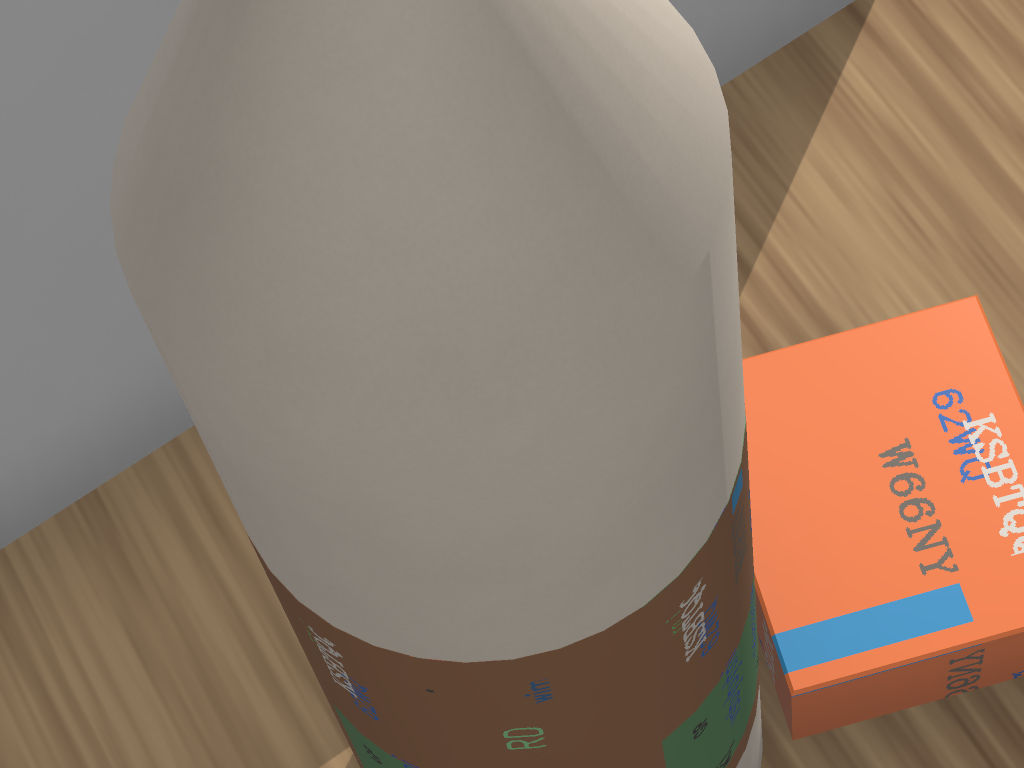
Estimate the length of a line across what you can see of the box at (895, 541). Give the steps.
Real size ~ 8.6 cm
Edges: (839, 333), (939, 699)
Size in pixels = sqrt((939 - 839)**2 + (699 - 333)**2) = 379 px
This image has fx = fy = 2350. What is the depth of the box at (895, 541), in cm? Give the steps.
Depth = focal length * real size / size in pixels = 2350 * 8.6 / 379 = 53.3 cm
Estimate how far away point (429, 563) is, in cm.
34.4
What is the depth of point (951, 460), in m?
0.524
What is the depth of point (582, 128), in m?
0.297
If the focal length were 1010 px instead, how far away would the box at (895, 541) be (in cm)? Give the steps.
Depth = focal length * real size / size in pixels = 1010 * 8.6 / 379 = 22.9 cm
